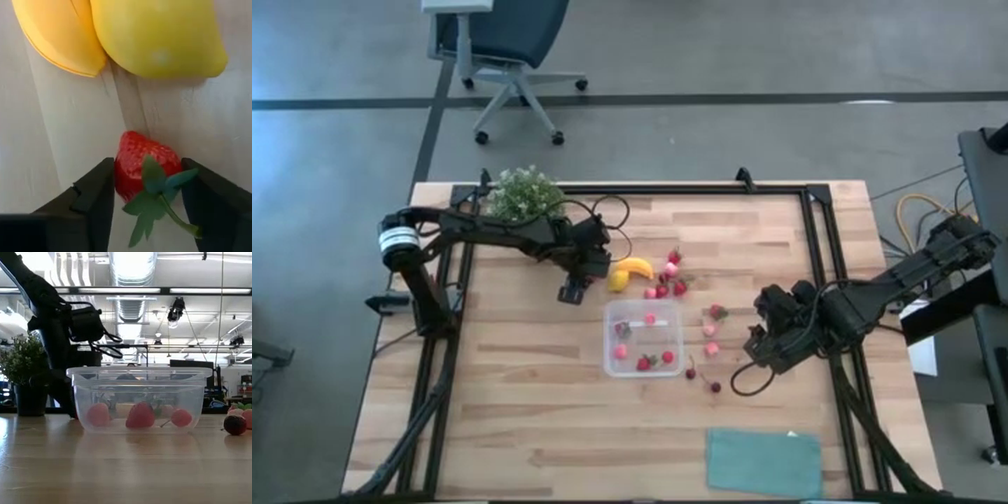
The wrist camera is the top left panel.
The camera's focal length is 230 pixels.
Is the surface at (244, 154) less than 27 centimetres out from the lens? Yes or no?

Yes.

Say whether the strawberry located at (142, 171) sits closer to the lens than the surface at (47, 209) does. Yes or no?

No.

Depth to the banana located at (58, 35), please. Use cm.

9.4 centimetres.

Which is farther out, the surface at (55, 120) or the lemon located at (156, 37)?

The surface at (55, 120).

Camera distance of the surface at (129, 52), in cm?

8.5 centimetres.

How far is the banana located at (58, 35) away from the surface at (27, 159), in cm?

7.1 centimetres.

